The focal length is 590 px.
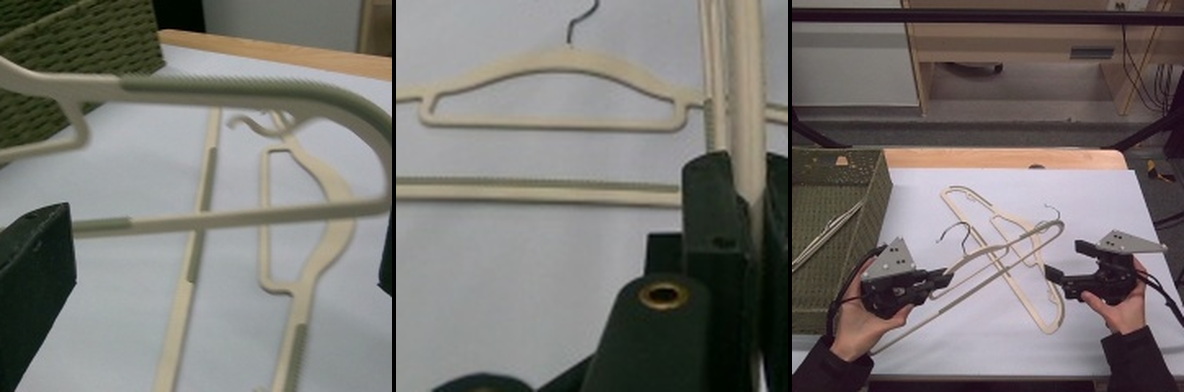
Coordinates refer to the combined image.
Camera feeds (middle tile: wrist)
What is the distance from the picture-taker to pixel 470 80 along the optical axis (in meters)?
0.375

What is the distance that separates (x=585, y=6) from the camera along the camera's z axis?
1.385 feet

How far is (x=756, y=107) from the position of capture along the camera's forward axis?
3.48 inches

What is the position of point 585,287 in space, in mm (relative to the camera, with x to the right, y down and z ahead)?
(-2, 42, 278)

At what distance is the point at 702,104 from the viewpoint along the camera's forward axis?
13.64 inches

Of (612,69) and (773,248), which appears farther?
(612,69)

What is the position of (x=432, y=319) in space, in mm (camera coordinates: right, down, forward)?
(-68, 54, 275)

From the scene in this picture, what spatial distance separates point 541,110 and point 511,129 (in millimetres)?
22

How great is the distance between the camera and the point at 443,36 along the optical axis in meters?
0.409

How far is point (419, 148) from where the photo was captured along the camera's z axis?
0.344 meters

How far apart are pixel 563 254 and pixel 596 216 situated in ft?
0.089

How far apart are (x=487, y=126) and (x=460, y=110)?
0.076 ft

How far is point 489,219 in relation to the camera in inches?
12.12

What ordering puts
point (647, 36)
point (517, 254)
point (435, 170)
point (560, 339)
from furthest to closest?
1. point (647, 36)
2. point (435, 170)
3. point (517, 254)
4. point (560, 339)

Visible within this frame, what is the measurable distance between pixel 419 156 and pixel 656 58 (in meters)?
0.156

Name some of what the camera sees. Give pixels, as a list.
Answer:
- cream hangers [514,123]

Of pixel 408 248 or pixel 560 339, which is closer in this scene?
pixel 560 339

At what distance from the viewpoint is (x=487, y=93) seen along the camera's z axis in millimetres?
370
